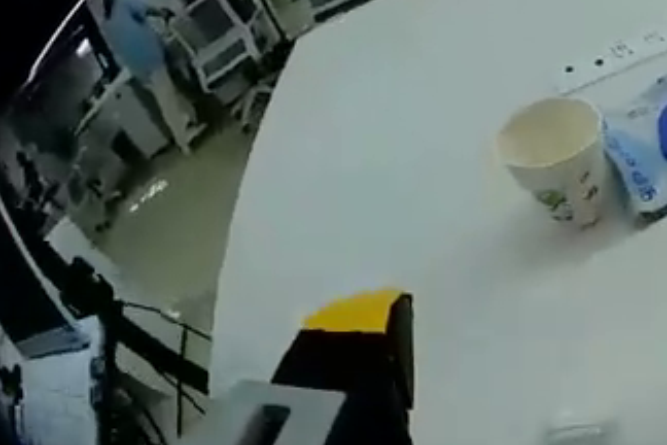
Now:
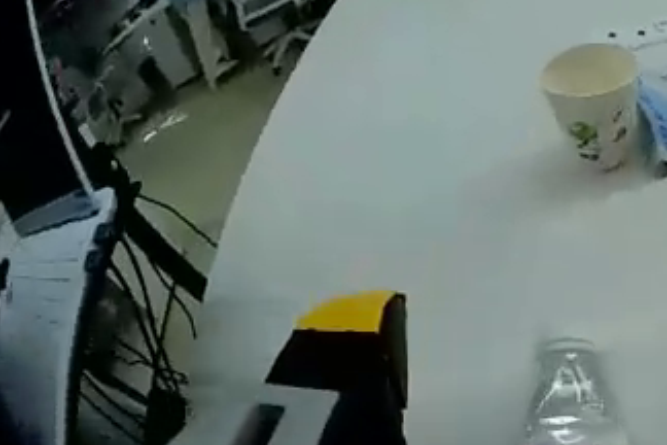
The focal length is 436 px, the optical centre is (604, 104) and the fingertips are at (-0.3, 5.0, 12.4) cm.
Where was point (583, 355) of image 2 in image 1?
[590, 442]
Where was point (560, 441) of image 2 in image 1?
out of view
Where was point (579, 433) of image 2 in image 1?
out of view
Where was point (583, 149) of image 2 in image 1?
[555, 212]
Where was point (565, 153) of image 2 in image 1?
[538, 216]
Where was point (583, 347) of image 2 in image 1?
[589, 432]
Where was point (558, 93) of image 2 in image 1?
[520, 165]
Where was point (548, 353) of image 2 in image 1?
[555, 443]
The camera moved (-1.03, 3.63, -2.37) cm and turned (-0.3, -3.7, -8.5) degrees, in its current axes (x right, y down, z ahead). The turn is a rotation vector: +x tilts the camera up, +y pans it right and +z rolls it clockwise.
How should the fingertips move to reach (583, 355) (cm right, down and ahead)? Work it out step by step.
Match in image 1: (590, 442)
Lens distortion: too large to triangulate
Depth ≈ 19.0 cm
Right of the camera ≈ -1.0 cm
Down from the camera ≈ 12.4 cm
From the fingertips = (right, down, depth) - fingertips = (-1.0, 12.4, 19.0) - (-0.3, 5.0, 12.4) = (-0.7, 7.4, 6.6) cm
Would closing now pinch that exact spot? no
